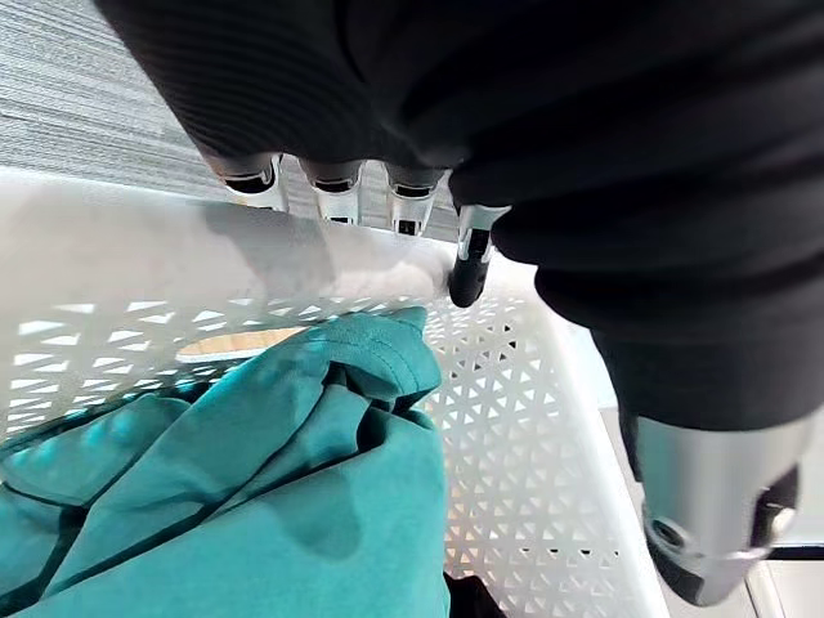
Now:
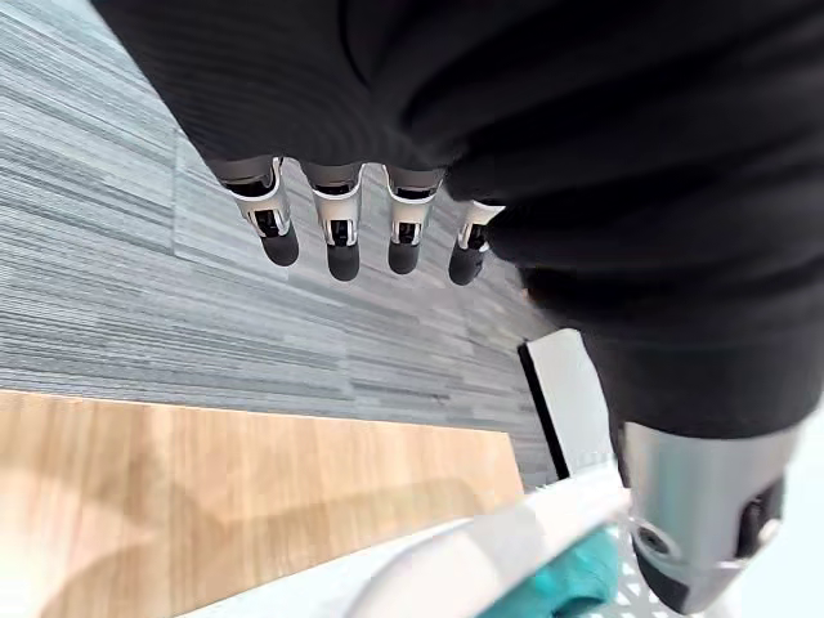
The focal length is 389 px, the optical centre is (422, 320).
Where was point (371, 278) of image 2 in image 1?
hidden
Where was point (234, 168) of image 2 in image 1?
on the gripper
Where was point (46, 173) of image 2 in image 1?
out of view
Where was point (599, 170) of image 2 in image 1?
on the gripper
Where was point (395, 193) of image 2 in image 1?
on the gripper
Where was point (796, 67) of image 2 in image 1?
on the gripper
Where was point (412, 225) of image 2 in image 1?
on the gripper
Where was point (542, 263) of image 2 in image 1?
on the gripper
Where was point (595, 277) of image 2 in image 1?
on the gripper
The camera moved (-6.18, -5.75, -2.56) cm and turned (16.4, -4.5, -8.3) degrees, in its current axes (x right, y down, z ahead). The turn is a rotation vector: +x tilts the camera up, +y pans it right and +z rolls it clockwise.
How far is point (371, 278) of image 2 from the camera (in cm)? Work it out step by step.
In image 1: hidden, so can't triangulate
Depth ≈ 97.9 cm
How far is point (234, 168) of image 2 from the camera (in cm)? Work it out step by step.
In image 1: it moves with the camera, so can't triangulate
Depth ≈ 10.0 cm
